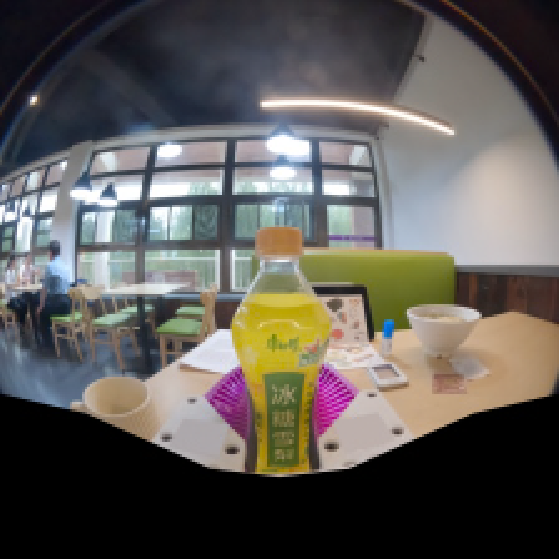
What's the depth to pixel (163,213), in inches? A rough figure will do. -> ~116 inches
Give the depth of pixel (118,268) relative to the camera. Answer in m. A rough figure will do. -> ~2.79 metres
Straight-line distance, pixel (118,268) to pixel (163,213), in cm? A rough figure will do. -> ~117 centimetres
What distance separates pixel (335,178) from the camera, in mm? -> ~3053 millimetres
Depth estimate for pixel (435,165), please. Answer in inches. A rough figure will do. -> ~57 inches
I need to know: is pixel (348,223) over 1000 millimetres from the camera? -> yes
